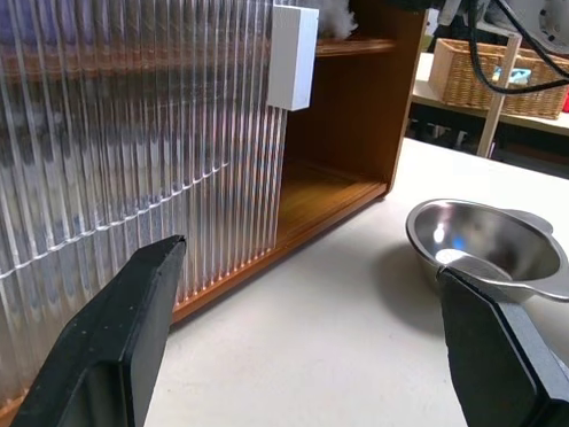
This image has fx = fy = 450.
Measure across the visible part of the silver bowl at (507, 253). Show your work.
Physical size ≈ 11.8 cm
Opposite edges: (407, 234), (568, 265)
Apparent size = √((568 − 407)² + (265 − 234)²) = 164 px
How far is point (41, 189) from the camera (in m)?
0.188
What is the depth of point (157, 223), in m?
0.249
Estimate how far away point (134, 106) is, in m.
0.211
